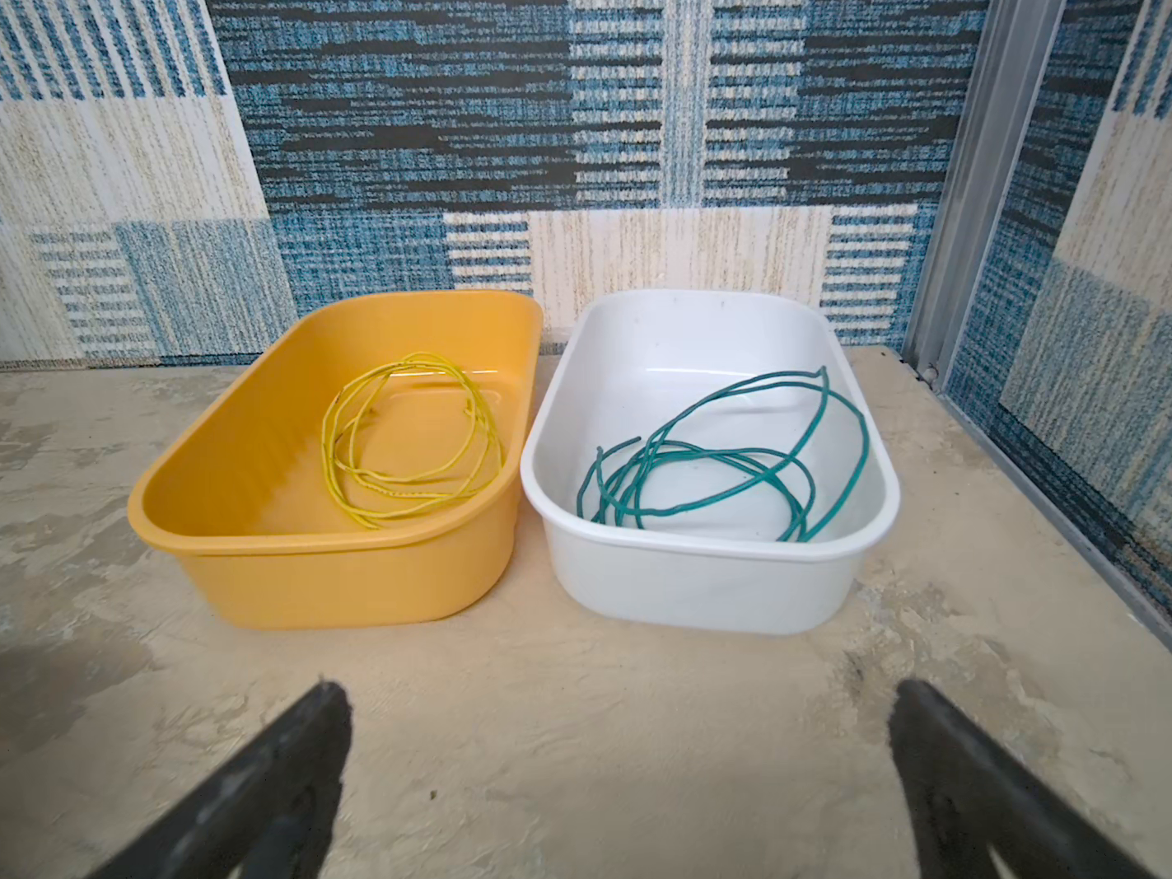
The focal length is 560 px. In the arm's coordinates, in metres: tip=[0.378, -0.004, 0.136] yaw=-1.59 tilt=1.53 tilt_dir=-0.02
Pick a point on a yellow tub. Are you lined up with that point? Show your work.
Yellow tub: at (318, 576)
Where the gripper would land, going straight down: below the image
Error right in the image ≈ -0.121 m
Error up in the image ≈ 0.108 m
Image right, in the arm's axes = (cos(yaw), sin(yaw)) = (cos(-1.59), sin(-1.59)) = (-0.019, -1.000)
Image up, in the arm's axes = (-sin(yaw), cos(yaw)) = (1.000, -0.019)
Move = error right * image right + error up * image up = -0.121 * (-0.019, -1.000) + 0.108 * (1.000, -0.019) = (0.110, 0.119) m
New position = tip + move = (0.378, -0.004) + (0.110, 0.119) = (0.488, 0.115) m
Length of the move = sqrt(0.110^2 + 0.119^2) = 0.162 m
Lined up (within 0.02 m)? 0.162 >= 0.02, so no
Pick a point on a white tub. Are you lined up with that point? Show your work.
White tub: at (694, 584)
Where the gripper would land, going straight down: below the image
Error right in the image ≈ 0.031 m
Error up in the image ≈ 0.106 m
Image right, in the arm's axes = (cos(yaw), sin(yaw)) = (cos(-1.59), sin(-1.59)) = (-0.019, -1.000)
Image up, in the arm's axes = (-sin(yaw), cos(yaw)) = (1.000, -0.019)
Move = error right * image right + error up * image up = 0.031 * (-0.019, -1.000) + 0.106 * (1.000, -0.019) = (0.105, -0.033) m
New position = tip + move = (0.378, -0.004) + (0.105, -0.033) = (0.483, -0.037) m
Length of the move = sqrt(0.105^2 + (-0.033)^2) = 0.110 m
Lined up (within 0.02 m)? 0.110 >= 0.02, so no
